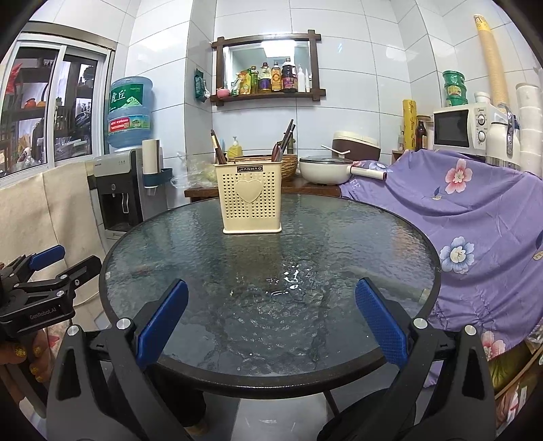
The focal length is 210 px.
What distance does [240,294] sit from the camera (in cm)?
27.0

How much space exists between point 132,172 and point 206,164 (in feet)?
1.386

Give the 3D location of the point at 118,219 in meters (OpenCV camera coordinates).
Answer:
(-0.850, 0.006, 0.938)

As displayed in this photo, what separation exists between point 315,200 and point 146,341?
724 millimetres

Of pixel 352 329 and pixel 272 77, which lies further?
pixel 272 77

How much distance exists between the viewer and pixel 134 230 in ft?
1.643

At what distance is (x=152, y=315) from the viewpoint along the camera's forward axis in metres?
0.077

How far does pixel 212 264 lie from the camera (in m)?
0.348

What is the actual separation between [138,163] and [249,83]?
2.803 ft

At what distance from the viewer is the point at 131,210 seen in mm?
876

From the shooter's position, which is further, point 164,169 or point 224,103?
point 224,103

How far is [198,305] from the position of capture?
245 millimetres

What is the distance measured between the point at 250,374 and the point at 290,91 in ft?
4.490

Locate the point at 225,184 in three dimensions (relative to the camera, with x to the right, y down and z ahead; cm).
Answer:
(-9.7, -7.4, 43.1)

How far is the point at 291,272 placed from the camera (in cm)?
31.7

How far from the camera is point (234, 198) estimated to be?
17.61 inches

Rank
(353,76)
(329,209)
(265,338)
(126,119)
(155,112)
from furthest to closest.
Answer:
(353,76)
(155,112)
(126,119)
(329,209)
(265,338)

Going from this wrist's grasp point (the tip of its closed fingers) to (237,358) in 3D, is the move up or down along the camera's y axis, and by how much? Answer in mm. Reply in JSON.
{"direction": "down", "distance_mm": 100}

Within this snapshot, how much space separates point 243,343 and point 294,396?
0.257 feet

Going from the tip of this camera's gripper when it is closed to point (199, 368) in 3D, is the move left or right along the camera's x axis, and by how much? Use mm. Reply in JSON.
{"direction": "left", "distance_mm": 69}

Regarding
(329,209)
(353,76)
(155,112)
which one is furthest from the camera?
(353,76)

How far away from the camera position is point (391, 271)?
29.6 cm

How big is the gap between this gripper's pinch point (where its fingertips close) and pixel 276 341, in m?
0.111

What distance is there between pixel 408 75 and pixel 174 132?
1.695 metres

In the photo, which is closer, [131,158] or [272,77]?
[131,158]

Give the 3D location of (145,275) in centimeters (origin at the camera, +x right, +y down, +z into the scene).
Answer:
(-21.6, 9.8, 30.3)

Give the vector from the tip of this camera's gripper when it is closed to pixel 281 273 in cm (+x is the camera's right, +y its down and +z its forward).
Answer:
(1.5, 4.8, 18.6)
